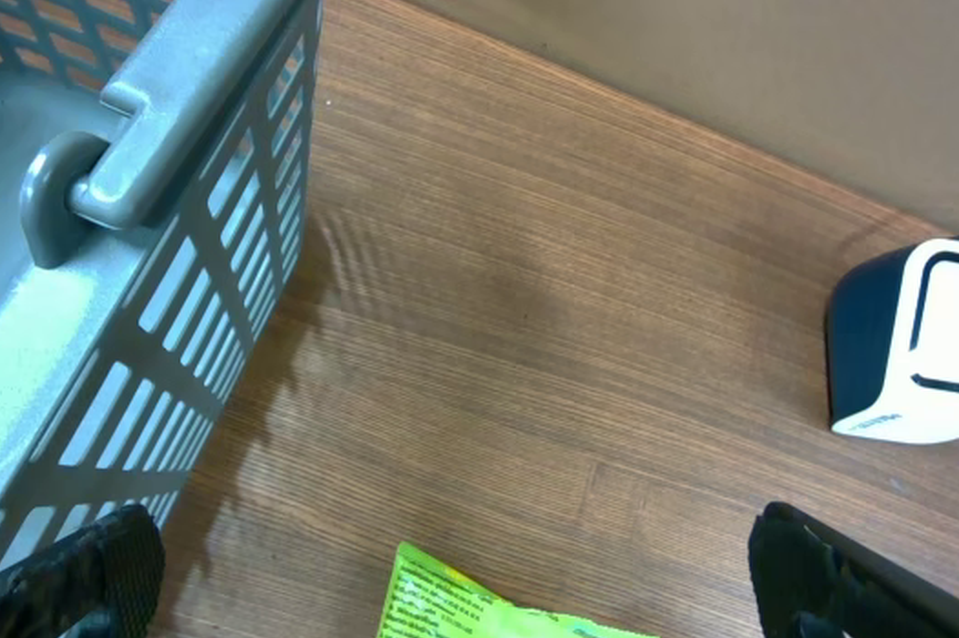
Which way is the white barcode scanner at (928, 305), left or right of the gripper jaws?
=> right
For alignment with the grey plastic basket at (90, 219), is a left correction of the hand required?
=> yes
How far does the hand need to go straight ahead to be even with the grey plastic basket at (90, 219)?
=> 1.8 in
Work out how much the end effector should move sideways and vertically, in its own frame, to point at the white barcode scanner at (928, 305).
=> 11.2 in right, 2.9 in down
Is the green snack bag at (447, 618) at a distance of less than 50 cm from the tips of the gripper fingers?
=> yes
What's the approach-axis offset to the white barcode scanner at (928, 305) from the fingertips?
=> 10.1 in
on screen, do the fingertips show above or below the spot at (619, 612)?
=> above
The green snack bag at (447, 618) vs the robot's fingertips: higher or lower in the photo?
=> lower
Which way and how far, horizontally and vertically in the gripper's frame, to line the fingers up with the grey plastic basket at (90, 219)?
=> 3.0 in left, 1.5 in up
